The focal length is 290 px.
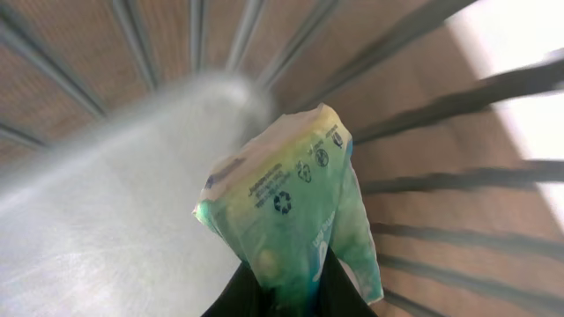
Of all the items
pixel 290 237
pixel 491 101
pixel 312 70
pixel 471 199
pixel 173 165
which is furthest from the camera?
pixel 173 165

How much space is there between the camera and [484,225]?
0.443 feet

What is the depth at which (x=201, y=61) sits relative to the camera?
18.7 centimetres

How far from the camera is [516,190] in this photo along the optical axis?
11.3 cm

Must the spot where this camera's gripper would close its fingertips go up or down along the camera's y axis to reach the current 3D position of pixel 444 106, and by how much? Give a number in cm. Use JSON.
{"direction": "up", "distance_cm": 5.6}

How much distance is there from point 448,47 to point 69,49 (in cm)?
14.6

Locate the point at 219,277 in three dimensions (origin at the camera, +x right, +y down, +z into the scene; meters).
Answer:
(-0.046, 0.086, 0.205)

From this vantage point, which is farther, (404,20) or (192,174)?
(192,174)

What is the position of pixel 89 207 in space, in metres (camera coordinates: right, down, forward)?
(-0.126, 0.031, 0.183)

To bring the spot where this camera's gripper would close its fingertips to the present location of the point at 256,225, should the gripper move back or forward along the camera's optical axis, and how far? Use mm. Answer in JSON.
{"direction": "back", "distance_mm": 25}

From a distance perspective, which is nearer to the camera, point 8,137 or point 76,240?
point 8,137

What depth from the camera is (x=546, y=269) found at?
0.12 meters

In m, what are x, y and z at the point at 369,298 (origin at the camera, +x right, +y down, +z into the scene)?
(0.036, 0.058, 0.118)

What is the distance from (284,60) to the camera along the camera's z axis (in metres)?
0.18

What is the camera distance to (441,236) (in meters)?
0.16

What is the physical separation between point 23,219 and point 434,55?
237mm

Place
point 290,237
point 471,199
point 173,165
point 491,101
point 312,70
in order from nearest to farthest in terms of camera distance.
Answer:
point 290,237, point 491,101, point 471,199, point 312,70, point 173,165

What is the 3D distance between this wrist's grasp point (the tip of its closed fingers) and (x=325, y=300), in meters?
0.04

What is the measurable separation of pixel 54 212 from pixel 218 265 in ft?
0.36

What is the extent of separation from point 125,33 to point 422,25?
12.2 cm

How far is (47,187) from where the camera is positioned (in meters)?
0.18

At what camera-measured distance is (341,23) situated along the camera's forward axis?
0.13m

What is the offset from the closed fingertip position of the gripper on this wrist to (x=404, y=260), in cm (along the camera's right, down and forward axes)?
(8.7, 3.8, 10.7)

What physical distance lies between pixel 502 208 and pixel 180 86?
0.648ft

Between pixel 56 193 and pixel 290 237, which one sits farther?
pixel 56 193

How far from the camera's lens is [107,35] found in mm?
119

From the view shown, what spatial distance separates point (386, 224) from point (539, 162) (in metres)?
0.11
